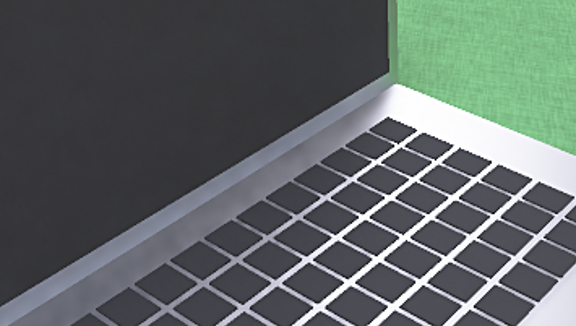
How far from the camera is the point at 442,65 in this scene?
55.8 cm

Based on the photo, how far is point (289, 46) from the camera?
1.414 feet

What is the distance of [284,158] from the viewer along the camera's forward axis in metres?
0.444

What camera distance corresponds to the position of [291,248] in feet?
1.279

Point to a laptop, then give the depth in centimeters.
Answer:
(135,150), 36.9 centimeters

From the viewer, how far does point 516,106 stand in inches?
20.71

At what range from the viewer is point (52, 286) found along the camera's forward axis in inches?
13.88
